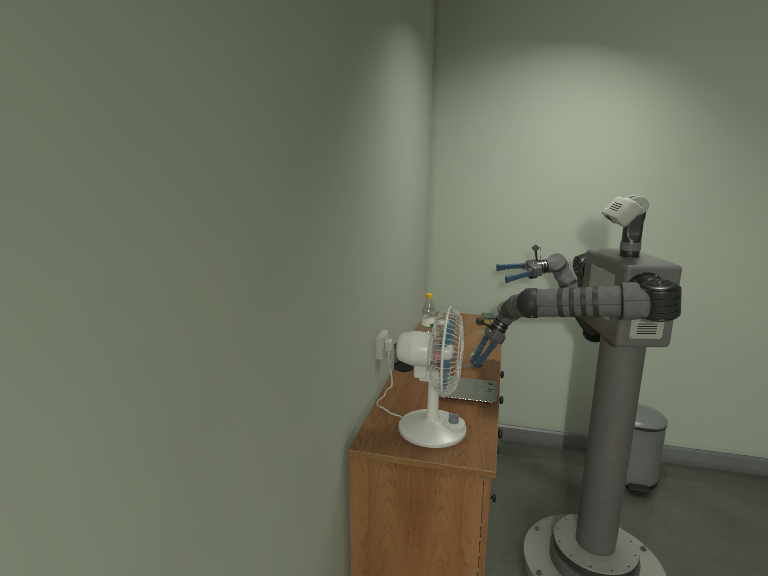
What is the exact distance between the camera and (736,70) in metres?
2.184

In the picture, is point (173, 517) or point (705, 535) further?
point (705, 535)

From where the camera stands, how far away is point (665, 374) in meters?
2.583

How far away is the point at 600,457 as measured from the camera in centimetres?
178.0

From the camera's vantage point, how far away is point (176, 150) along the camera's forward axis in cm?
61.9

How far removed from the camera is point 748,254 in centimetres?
235.1

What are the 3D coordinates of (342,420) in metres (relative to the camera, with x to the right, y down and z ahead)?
(-0.119, 0.380, 1.386)

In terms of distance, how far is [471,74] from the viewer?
245.4 centimetres

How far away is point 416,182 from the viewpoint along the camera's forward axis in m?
2.261

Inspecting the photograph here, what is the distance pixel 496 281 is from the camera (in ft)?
8.796

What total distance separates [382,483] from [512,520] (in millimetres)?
1143

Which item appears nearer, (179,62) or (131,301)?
(131,301)

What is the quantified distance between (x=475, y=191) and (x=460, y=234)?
0.244 meters

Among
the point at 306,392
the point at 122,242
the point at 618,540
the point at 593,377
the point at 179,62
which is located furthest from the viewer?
the point at 593,377

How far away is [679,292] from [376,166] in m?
0.973

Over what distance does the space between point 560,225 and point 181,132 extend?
224.4cm

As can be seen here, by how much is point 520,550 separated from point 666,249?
160.2cm

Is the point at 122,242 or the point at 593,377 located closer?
the point at 122,242

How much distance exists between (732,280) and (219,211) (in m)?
2.587

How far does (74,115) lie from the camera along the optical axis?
18.58 inches

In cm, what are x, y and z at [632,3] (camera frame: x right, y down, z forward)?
(113.9, -130.4, 221.7)

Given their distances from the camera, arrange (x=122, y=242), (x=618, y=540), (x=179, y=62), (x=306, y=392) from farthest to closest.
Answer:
(x=618, y=540) → (x=306, y=392) → (x=179, y=62) → (x=122, y=242)

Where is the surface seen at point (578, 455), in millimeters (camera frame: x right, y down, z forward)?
(1104, 950, 2744)
